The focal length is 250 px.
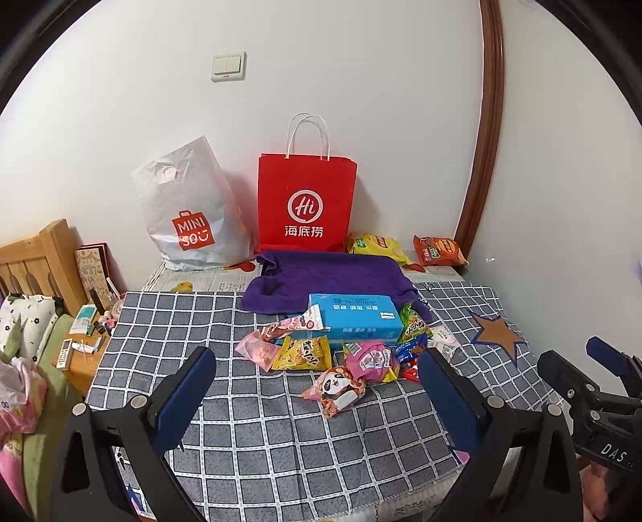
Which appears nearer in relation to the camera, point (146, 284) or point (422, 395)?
point (422, 395)

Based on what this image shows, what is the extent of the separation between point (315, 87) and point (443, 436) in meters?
0.767

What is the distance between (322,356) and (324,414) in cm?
9.3

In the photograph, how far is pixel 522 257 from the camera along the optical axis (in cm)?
53.0

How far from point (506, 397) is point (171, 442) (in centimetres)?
48.9

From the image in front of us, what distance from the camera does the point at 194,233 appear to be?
0.521 m

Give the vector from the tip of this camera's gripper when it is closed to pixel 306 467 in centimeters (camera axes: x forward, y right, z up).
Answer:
(10.0, -1.1, -19.0)

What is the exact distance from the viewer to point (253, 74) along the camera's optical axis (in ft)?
1.457

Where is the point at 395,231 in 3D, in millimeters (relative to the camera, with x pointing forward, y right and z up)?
(764, 257, 151)

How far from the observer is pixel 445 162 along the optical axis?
2.117 feet

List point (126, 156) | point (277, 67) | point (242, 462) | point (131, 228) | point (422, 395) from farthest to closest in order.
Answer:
1. point (131, 228)
2. point (126, 156)
3. point (277, 67)
4. point (422, 395)
5. point (242, 462)

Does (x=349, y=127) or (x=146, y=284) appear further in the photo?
(x=349, y=127)

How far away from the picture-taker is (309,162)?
1.681ft

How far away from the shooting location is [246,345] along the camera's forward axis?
1.227ft

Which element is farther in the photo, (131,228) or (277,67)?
(131,228)

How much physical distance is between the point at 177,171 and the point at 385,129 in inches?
21.13

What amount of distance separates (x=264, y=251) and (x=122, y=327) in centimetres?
37.9

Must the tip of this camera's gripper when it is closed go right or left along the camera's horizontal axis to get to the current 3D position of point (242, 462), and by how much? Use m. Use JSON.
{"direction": "left", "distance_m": 0.088}

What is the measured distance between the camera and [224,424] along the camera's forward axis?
0.267 meters

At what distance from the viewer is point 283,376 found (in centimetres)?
34.5

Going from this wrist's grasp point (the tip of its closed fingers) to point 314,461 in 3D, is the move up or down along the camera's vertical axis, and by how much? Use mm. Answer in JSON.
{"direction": "down", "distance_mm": 187}

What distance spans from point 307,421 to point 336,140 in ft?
2.069

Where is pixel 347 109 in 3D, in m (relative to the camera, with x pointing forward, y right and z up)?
(0.534, 0.082, 0.442)

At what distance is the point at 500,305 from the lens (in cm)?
59.2

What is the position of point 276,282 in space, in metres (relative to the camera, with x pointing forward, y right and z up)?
(0.528, -0.086, -0.009)

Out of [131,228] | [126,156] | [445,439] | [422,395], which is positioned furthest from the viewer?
[131,228]

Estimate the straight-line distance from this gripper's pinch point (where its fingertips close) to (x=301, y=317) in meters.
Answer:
0.255
